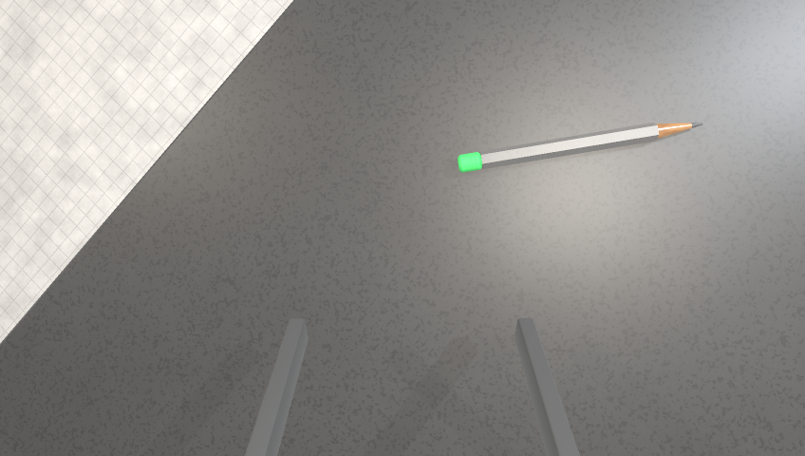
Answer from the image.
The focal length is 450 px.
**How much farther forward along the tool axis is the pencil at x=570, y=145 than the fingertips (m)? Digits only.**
0.044

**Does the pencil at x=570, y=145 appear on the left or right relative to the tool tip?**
right

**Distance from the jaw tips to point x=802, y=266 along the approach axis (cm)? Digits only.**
1.8

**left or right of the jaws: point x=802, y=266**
right

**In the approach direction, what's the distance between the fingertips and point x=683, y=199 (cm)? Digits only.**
3.5

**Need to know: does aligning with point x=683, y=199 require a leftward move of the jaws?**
No

